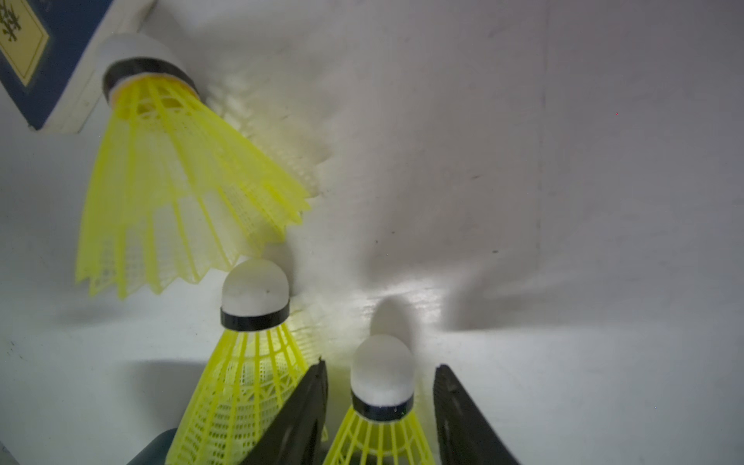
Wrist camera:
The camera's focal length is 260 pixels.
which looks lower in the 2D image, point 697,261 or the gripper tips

The gripper tips

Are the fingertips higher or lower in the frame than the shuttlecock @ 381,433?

Higher

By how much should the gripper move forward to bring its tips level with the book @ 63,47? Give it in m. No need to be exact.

Approx. 0.06 m

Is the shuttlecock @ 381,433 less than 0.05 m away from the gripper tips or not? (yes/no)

Yes

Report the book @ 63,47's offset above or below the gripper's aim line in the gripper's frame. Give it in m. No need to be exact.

Up by 0.10 m

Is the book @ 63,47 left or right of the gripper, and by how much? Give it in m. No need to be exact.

Left by 0.12 m

